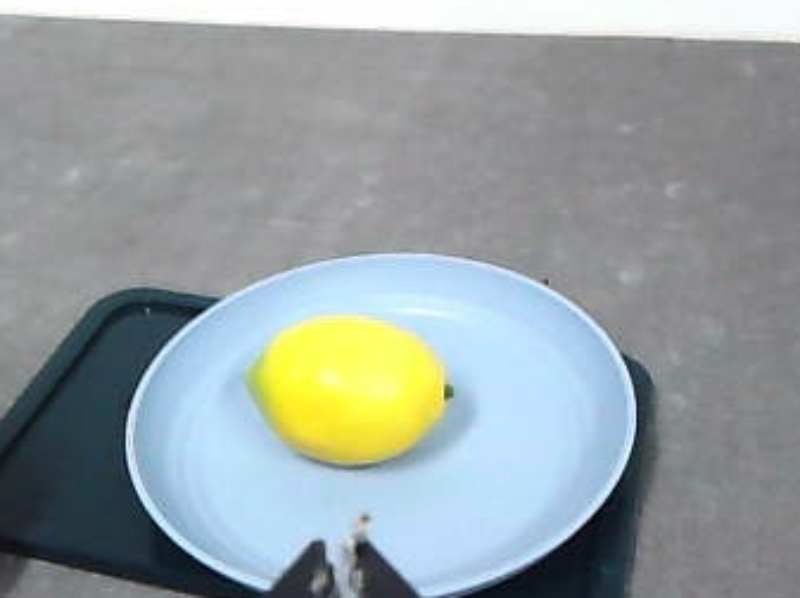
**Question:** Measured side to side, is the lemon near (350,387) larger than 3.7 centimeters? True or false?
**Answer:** True.

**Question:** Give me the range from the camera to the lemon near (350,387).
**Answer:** 39 centimeters from the camera.

